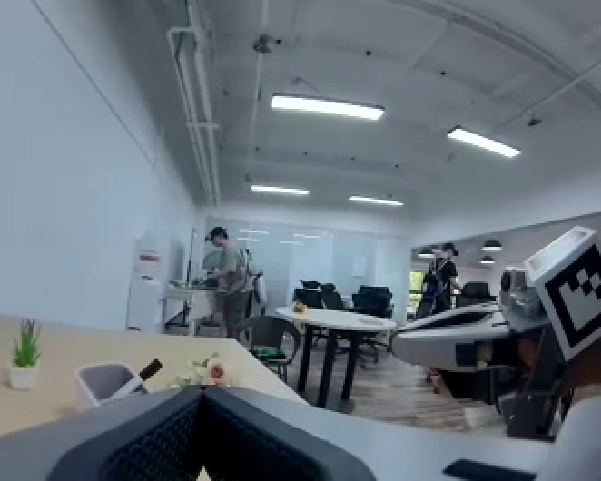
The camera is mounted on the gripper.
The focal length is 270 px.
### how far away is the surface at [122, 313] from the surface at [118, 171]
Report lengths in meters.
1.34

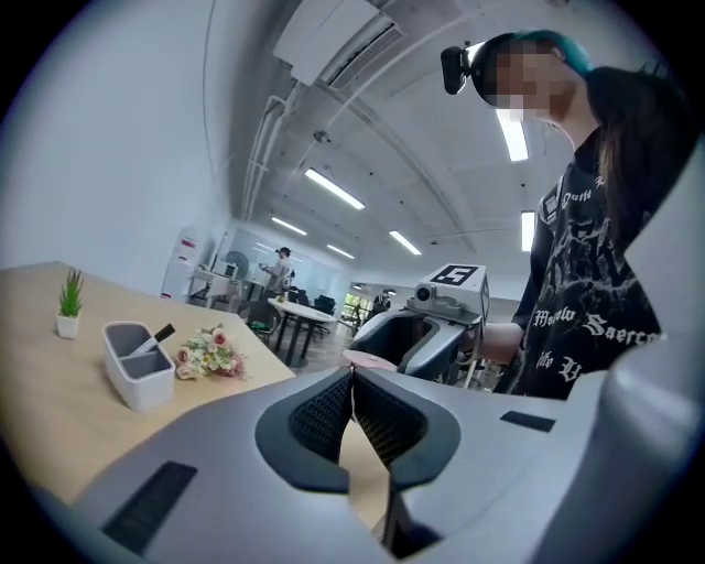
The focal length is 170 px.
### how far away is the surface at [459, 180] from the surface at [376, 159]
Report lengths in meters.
1.57

